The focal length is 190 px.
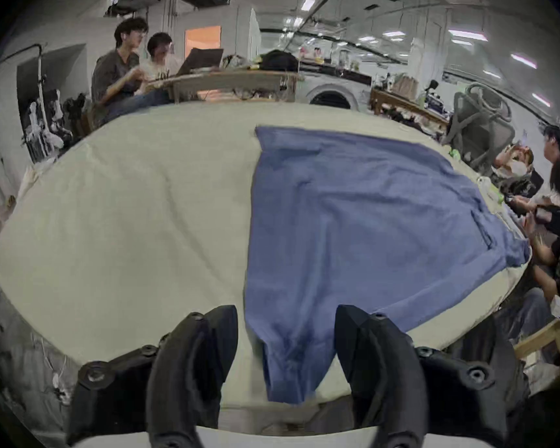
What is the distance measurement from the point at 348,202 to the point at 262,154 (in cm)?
16.8

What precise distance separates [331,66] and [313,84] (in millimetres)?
194

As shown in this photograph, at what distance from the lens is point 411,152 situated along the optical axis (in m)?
0.405

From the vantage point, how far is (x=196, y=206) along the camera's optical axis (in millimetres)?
206

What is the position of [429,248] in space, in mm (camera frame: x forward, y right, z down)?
(187, 192, 31)

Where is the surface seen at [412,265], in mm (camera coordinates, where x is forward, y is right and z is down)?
(172, 150, 47)

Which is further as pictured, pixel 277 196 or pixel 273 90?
pixel 273 90

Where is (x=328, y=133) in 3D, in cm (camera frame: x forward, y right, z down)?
(40.8, 11.7, -22.1)

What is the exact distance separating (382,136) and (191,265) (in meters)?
0.717

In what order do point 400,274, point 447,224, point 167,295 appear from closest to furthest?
point 167,295 → point 400,274 → point 447,224

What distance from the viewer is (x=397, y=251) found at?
0.183 metres

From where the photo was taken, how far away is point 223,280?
0.148 m

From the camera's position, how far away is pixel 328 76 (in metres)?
1.010

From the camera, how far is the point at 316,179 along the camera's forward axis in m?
0.265

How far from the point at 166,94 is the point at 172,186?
1302 mm

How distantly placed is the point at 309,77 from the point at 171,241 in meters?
1.374

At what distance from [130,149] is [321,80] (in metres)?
1.271

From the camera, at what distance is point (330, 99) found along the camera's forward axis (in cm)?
116.5

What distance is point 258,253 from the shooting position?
0.557 ft

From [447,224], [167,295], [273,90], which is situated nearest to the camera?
[167,295]

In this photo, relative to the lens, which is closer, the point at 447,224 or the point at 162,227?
the point at 162,227

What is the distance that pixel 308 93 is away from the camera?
1.111 m

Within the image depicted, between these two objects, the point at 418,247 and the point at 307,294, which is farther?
the point at 418,247
